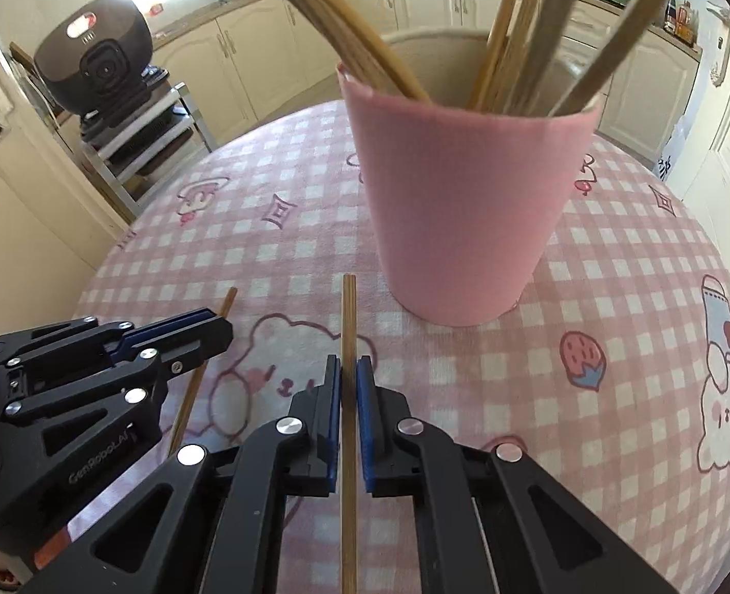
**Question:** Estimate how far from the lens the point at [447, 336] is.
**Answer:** about 144 mm

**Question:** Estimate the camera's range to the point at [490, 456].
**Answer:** about 70 mm

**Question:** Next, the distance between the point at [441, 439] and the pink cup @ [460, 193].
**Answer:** about 63 mm

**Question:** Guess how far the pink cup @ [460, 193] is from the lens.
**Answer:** about 75 mm

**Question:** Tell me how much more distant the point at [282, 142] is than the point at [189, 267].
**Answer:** about 54 mm

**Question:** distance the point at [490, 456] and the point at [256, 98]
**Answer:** about 1781 mm

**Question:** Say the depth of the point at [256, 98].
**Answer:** about 1359 mm

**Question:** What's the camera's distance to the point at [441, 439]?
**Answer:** about 76 mm

